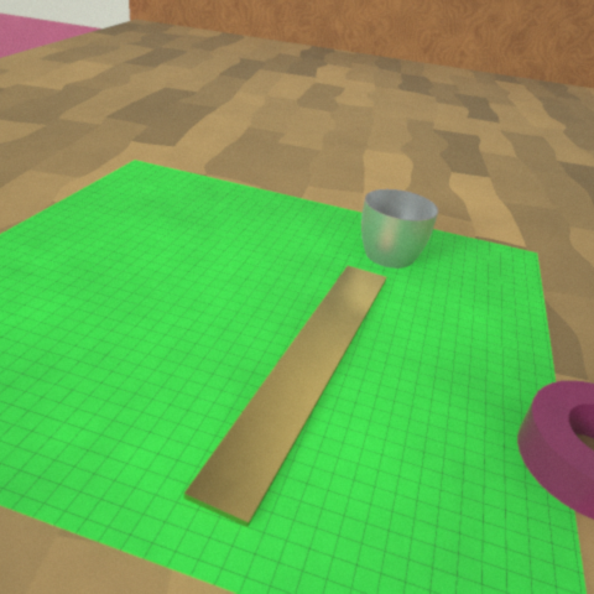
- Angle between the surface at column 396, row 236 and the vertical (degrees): 5
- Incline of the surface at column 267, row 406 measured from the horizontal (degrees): 0
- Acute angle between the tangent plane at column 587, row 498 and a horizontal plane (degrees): 90
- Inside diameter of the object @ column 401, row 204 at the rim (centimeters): 4.5
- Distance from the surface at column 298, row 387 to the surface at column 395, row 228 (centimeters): 13.2
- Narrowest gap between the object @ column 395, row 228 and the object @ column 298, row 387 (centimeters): 1.5
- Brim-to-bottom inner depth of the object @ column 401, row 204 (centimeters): 3.6
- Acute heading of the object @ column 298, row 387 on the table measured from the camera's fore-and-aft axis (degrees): 19
